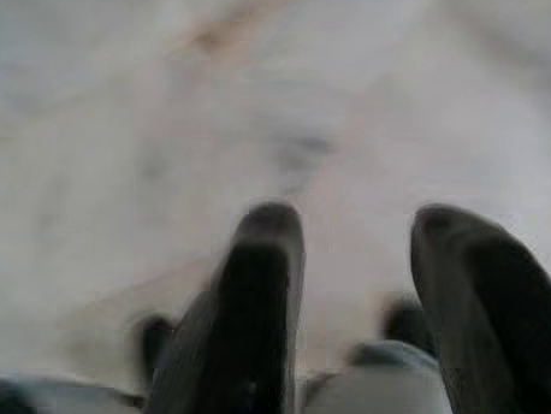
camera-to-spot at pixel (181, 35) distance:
77.2 centimetres
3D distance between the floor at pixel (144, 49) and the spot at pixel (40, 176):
26.5 centimetres
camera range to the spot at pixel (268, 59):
73.8 centimetres
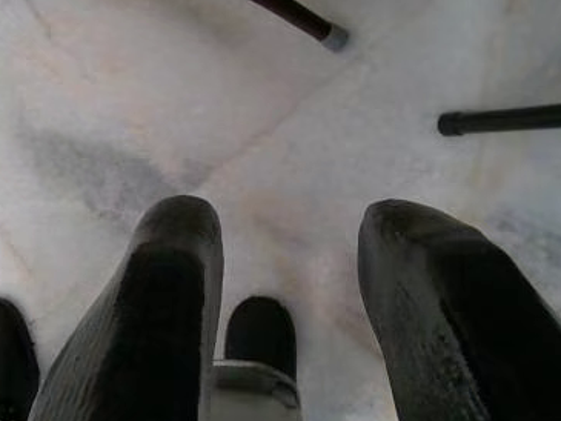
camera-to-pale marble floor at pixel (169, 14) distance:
67.2 centimetres
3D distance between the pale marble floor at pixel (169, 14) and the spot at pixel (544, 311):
66.1 centimetres
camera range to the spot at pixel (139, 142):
66.2 centimetres
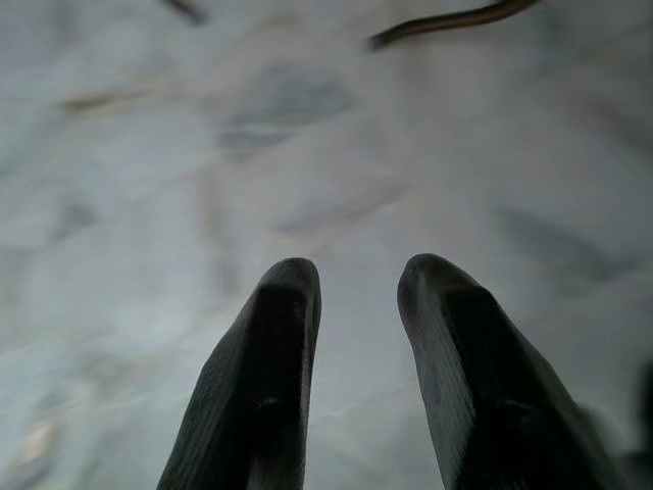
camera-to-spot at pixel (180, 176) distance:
84.3 centimetres
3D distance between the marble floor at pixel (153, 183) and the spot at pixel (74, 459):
57.5 centimetres
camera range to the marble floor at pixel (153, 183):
85.2 centimetres
